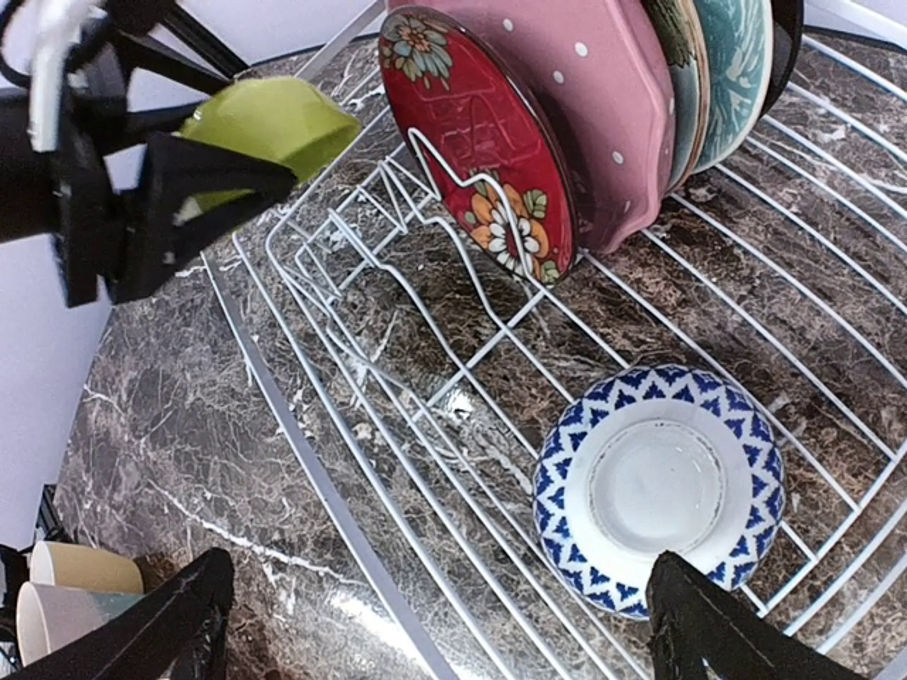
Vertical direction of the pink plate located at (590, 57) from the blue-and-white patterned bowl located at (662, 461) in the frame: up
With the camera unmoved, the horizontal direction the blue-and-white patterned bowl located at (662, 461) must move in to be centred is left.
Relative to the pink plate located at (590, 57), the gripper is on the left.
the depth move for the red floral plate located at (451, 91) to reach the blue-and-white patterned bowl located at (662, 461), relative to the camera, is closer
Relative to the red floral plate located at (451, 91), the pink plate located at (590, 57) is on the right in the image.
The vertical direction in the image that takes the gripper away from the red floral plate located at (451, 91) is down.
